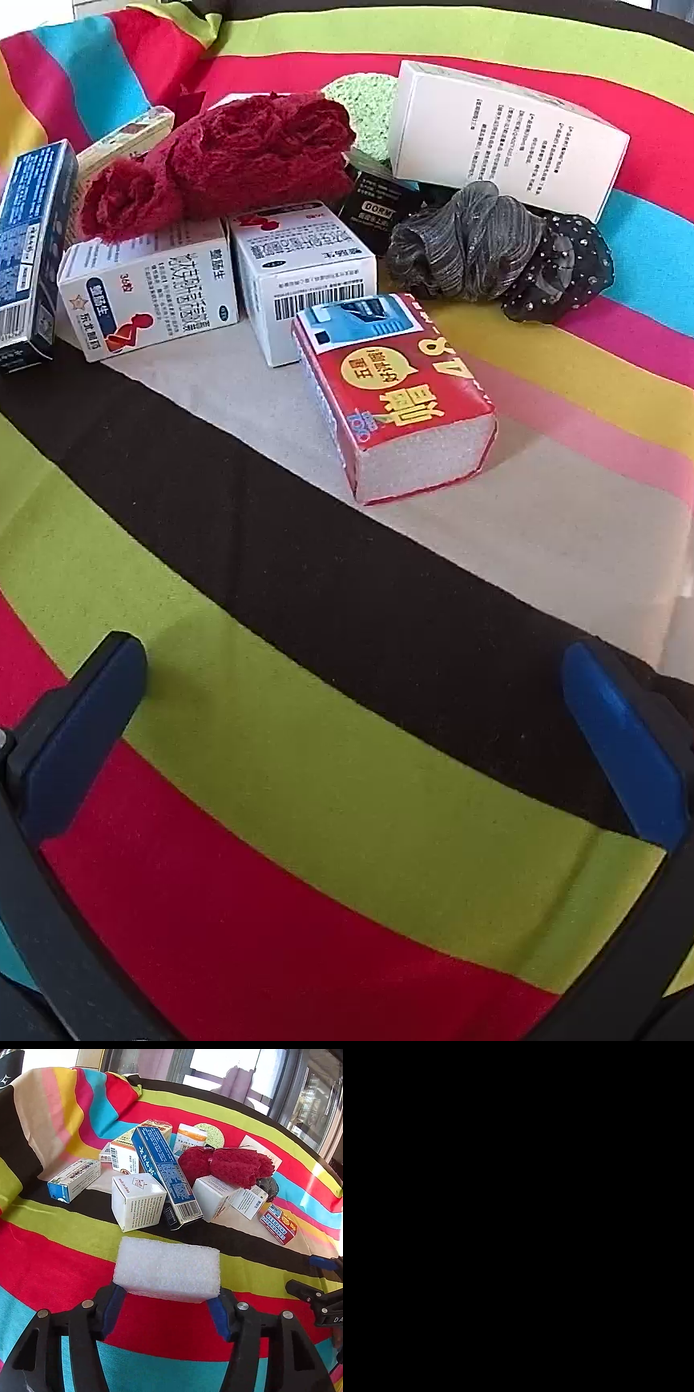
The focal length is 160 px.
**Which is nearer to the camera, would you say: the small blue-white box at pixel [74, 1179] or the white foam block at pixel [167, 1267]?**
The white foam block.

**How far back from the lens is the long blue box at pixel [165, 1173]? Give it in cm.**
About 16.0 cm.

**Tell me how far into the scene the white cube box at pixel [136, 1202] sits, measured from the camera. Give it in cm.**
About 13.3 cm.

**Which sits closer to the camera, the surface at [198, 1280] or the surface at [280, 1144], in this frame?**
The surface at [198, 1280].

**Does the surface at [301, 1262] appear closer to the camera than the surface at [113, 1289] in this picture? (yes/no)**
No.

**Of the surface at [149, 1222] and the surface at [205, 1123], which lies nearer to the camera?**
The surface at [149, 1222].

